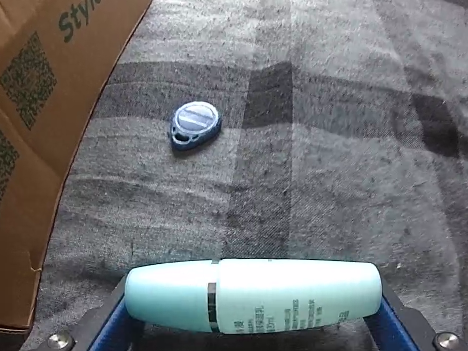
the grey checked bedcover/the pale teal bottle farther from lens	The grey checked bedcover.
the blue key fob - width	0.029m.
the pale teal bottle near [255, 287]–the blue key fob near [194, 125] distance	0.099m.
